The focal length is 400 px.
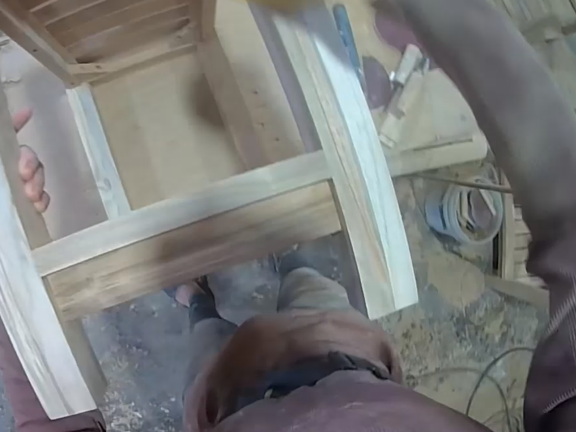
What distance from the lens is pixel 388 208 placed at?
0.954ft

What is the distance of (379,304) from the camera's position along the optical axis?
0.956 ft

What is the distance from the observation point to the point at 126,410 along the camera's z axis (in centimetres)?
117.4

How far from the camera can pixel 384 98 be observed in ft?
2.688

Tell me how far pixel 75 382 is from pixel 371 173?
26.5 centimetres

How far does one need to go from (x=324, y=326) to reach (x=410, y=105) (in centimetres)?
54.3

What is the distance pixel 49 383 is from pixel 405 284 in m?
0.280

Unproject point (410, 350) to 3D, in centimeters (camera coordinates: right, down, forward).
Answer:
(45.9, 46.1, 135.6)

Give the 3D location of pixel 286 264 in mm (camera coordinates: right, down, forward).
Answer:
(-3, 131, 1086)

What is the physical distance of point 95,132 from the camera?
666 millimetres

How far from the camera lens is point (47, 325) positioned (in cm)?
23.9

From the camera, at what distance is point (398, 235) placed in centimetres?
29.3

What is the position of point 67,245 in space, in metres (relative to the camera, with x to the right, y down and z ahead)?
(-0.146, 0.017, 0.241)

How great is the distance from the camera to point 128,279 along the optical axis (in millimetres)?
263

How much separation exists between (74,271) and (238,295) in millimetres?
999

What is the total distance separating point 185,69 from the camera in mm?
725

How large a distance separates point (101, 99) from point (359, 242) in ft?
2.111
